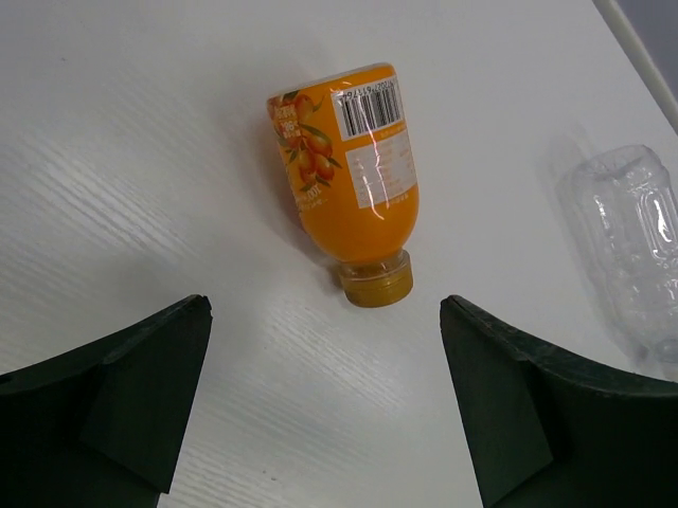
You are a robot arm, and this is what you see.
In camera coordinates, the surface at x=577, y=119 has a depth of 35.9 cm.
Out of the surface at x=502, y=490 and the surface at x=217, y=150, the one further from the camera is the surface at x=217, y=150.
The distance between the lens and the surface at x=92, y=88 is 19.0 cm.
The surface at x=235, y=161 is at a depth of 22.0 cm.
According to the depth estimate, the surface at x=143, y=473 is 10.1 cm from the camera.
